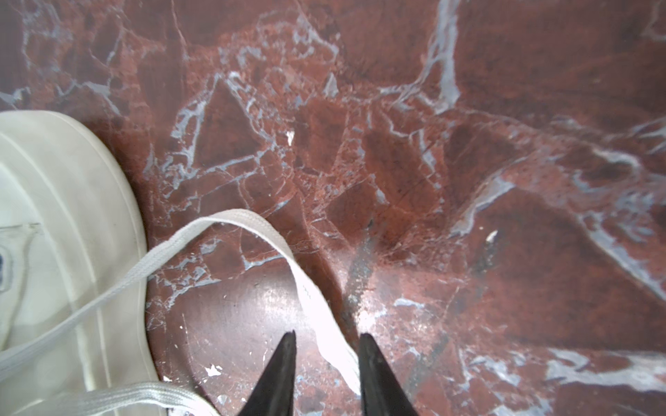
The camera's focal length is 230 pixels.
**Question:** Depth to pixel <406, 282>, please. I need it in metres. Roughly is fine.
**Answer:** It's roughly 0.12 m from the lens.

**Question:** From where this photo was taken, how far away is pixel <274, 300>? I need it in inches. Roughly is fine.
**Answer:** Approximately 6 in.

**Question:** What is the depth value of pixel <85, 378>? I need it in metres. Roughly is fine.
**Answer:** Roughly 0.14 m from the viewpoint.

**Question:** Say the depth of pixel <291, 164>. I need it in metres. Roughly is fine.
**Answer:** It's 0.12 m away.

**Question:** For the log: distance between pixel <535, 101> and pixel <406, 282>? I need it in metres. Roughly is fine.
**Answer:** Around 0.09 m, point to point.

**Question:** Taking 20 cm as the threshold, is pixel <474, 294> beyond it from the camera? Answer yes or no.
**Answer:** No

